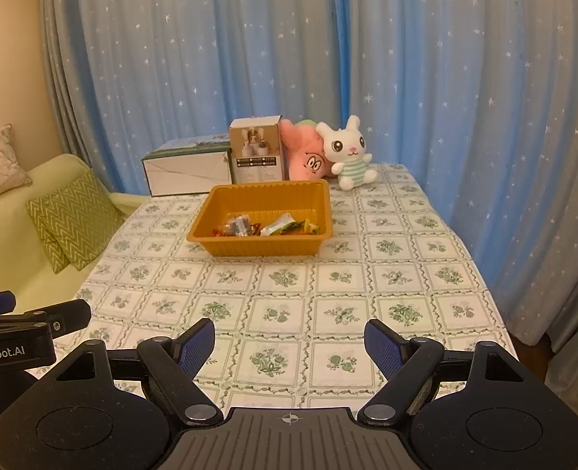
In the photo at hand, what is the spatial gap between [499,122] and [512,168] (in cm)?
17.8

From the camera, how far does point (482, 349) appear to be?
0.075m

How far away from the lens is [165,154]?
2.697ft

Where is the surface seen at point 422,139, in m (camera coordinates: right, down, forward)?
(0.449, -0.325, 0.931)

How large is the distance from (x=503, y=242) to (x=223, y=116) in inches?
47.84

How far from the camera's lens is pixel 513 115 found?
0.717 metres

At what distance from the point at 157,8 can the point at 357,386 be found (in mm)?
1362

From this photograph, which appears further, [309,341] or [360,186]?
[360,186]

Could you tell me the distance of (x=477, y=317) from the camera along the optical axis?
0.412 meters

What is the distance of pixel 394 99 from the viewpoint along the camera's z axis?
0.836m

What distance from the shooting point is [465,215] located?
988 mm

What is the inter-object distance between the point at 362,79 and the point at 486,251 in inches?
31.50

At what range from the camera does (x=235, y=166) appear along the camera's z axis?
830 millimetres

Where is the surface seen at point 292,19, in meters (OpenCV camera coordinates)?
(0.011, -0.702, 0.818)

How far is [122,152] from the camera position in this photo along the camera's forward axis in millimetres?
1366

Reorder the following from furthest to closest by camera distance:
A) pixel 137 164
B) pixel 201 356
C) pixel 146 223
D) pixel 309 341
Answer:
pixel 137 164, pixel 146 223, pixel 309 341, pixel 201 356

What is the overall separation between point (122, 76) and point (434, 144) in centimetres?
134.9

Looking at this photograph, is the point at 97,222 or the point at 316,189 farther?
the point at 97,222

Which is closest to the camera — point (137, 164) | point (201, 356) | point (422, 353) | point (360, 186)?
point (422, 353)

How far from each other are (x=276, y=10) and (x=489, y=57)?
696 millimetres

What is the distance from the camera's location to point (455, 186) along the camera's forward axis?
974 millimetres

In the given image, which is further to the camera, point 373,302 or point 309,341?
point 373,302

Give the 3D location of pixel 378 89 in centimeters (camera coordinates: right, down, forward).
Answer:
(27.0, -44.6, 83.1)
